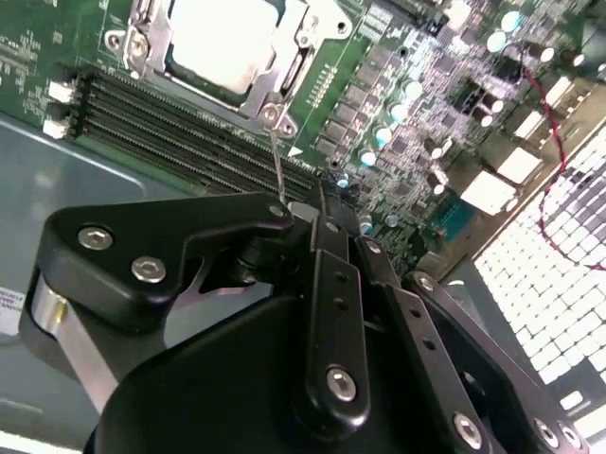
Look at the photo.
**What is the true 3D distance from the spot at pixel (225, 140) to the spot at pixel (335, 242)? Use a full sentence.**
The spot at pixel (225, 140) and the spot at pixel (335, 242) are 4.6 inches apart.

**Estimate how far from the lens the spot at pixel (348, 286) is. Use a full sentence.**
The spot at pixel (348, 286) sits 3.5 inches from the camera.

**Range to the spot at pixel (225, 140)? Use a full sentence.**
The image puts the spot at pixel (225, 140) at a depth of 8.0 inches.

